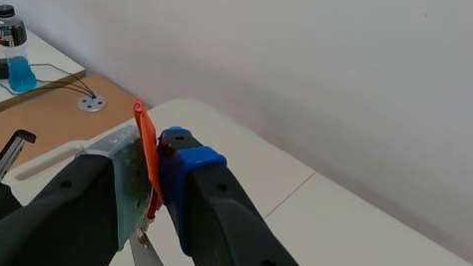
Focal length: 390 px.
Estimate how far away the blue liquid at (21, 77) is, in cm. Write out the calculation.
Real size: about 9.5 cm
Endpoints: (20, 56), (23, 92)
Size in pixels = sqrt((23 - 20)^2 + (92 - 56)^2) = 36 px
Depth = focal length * real size / size in pixels = 390 * 9.5 / 36 = 102.9 cm
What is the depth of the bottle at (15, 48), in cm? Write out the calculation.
Real size: about 22.8 cm
Endpoints: (4, 5), (26, 91)
Size in pixels = sqrt((26 - 4)^2 + (91 - 5)^2) = 89 px
Depth = focal length * real size / size in pixels = 390 * 22.8 / 89 = 99.9 cm
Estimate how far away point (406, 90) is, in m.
0.560
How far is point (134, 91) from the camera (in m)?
1.064
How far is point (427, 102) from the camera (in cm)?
54.8
